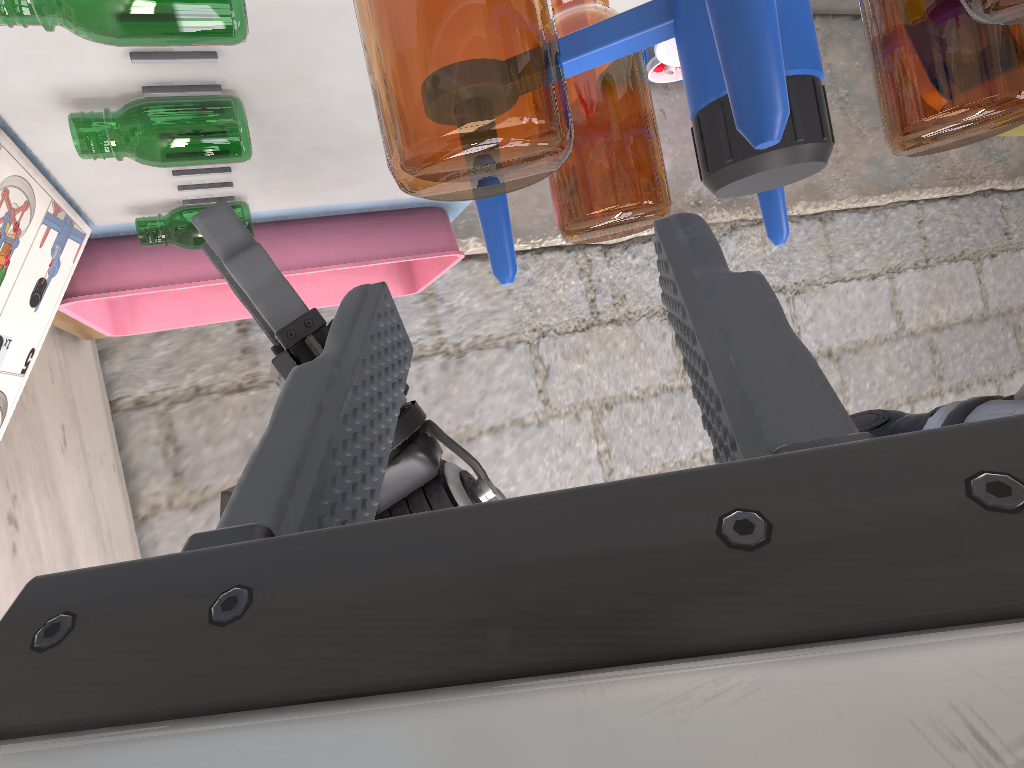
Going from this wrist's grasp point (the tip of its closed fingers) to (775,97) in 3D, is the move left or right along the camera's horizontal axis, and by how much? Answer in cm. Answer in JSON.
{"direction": "right", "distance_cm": 3.9}

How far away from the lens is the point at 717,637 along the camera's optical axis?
51mm

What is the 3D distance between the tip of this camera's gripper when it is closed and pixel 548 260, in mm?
1755

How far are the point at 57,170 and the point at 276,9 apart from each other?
0.763 feet

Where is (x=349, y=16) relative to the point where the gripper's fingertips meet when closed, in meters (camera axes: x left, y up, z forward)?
(0.084, 0.162, 0.178)

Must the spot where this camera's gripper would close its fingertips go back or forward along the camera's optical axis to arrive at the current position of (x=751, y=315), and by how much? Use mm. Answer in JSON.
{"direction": "back", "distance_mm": 47}

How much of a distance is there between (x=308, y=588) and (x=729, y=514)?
0.136ft

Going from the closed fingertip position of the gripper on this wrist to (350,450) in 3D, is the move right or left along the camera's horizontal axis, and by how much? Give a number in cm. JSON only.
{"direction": "left", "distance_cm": 3.0}

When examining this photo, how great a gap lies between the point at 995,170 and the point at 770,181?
304.8cm

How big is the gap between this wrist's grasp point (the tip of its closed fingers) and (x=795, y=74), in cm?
9.3

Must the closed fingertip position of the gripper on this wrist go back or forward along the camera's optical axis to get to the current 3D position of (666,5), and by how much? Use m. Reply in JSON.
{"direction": "forward", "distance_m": 0.037}

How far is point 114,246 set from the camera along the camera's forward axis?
62.4 centimetres

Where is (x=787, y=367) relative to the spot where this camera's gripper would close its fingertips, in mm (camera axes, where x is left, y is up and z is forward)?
(-36, -20, -59)

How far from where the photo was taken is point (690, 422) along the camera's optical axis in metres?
2.018

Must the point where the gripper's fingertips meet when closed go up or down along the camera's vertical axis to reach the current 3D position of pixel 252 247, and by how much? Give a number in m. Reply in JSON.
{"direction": "up", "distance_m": 0.050}

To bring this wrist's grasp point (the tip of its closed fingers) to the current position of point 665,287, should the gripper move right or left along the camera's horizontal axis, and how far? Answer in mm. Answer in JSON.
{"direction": "right", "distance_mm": 28}

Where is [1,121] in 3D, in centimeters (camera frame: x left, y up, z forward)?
(29.6, 15.2, 38.3)

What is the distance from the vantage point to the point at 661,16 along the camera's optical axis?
7.42 inches

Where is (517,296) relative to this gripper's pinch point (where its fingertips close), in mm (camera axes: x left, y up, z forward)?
(-12, 221, 1682)

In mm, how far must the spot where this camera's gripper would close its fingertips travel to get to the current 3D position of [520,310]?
1692
